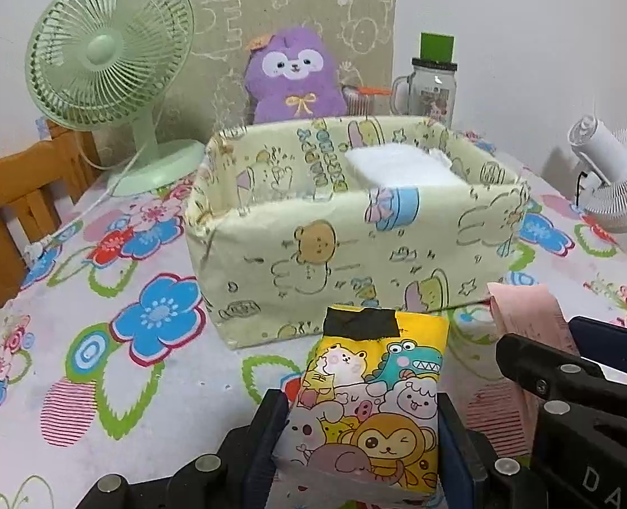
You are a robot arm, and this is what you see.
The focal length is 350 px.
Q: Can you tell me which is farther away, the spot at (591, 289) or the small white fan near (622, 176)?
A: That's the small white fan near (622, 176).
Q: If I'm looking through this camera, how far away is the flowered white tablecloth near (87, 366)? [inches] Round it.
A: Looks like 8 in.
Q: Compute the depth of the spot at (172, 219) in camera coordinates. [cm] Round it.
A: I'd say 36 cm.
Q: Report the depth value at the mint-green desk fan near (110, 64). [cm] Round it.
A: The depth is 30 cm.
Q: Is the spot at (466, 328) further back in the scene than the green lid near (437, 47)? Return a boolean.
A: false
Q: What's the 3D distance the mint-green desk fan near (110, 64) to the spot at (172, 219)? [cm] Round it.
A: approx 21 cm
